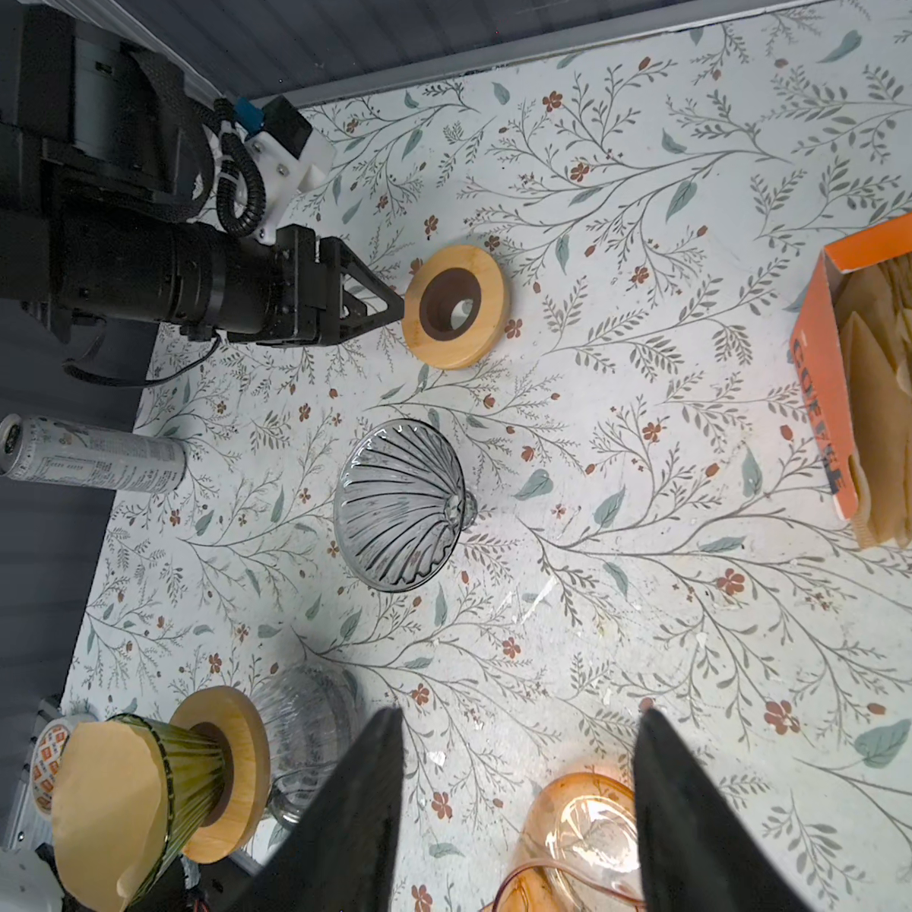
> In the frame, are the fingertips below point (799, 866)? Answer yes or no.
No.
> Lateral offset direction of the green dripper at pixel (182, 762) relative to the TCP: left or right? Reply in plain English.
Going by the photo, left.
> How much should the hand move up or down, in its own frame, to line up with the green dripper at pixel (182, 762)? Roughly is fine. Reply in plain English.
21 centimetres down relative to the gripper axis.
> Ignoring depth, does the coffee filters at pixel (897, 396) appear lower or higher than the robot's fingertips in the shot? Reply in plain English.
In the shot, the coffee filters at pixel (897, 396) appears higher than the robot's fingertips.
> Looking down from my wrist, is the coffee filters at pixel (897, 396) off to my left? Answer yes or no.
no
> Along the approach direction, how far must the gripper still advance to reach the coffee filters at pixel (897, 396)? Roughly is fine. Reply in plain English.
About 15 centimetres along the axis.
